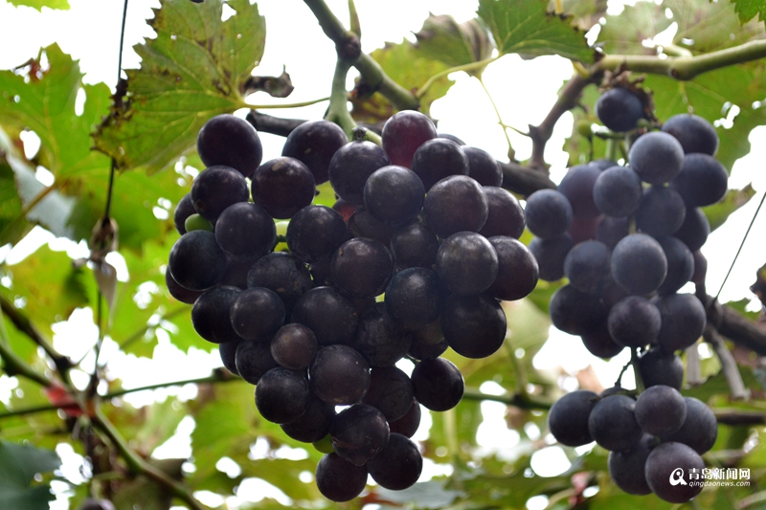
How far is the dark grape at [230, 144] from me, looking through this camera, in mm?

364mm

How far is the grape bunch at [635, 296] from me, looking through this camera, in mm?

410mm

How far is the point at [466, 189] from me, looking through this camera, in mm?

333mm

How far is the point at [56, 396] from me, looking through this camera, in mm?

547mm

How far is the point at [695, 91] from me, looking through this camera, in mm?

512mm

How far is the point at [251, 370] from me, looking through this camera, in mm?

343mm

